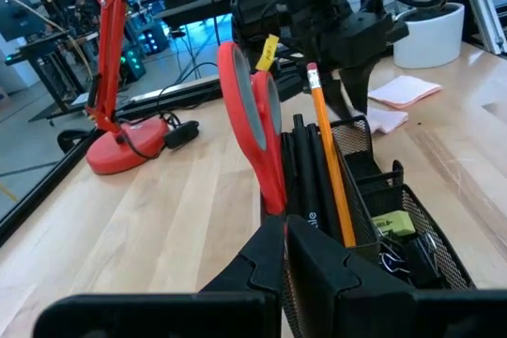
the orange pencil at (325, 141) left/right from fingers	Right: 3.6 centimeters.
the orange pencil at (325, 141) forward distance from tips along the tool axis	9.5 centimeters.
